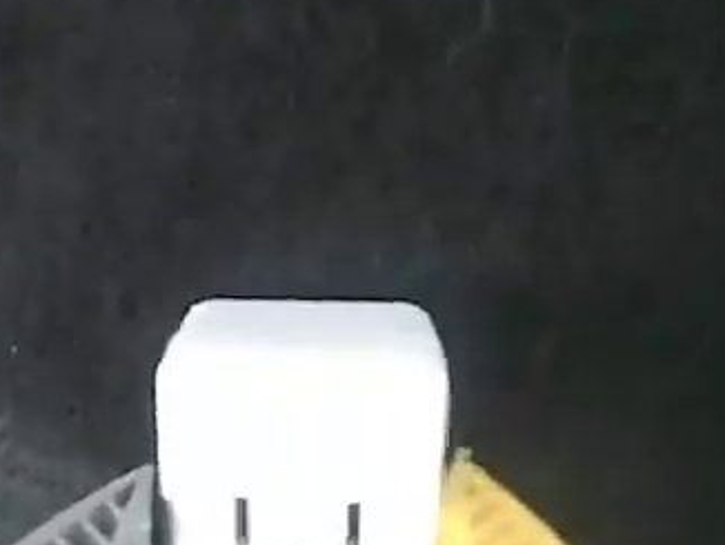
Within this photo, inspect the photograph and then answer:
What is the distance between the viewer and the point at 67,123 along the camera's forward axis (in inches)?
4.48

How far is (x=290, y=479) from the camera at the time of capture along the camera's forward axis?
0.11 metres

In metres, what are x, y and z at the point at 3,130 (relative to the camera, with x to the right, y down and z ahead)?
(-0.041, -0.016, 0.113)

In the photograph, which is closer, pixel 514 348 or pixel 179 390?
pixel 179 390

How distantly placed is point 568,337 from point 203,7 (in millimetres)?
57

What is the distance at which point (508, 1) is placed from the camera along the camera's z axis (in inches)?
4.49

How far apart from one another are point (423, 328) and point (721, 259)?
1.52 inches

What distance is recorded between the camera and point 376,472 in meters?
0.11

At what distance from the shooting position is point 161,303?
12.0 cm

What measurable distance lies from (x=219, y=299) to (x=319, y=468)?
27 millimetres

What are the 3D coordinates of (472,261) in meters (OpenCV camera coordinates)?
(0.013, -0.001, 0.122)

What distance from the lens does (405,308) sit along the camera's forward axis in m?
0.11

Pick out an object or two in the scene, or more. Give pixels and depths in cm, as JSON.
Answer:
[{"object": "white outlet socket", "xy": [299, 490], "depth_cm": 10.6}]

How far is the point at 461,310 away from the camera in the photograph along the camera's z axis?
0.12m

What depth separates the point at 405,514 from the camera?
10.7 cm

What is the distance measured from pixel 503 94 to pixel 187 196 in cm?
3.7
